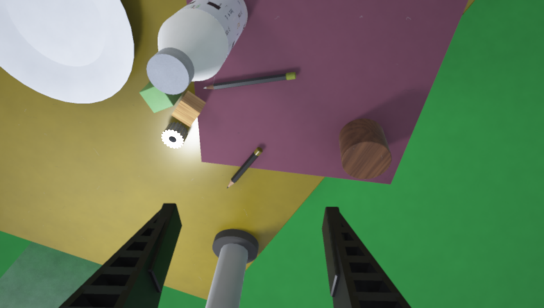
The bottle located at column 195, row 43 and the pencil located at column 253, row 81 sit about 16 cm from each other.
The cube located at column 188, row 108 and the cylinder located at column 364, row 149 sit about 23 cm from each other.
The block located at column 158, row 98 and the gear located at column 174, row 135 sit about 6 cm from each other.
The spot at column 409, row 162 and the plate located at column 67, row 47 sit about 128 cm from each other.
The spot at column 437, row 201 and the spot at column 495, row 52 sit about 70 cm from each other.
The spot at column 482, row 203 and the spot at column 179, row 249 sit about 141 cm from each other.
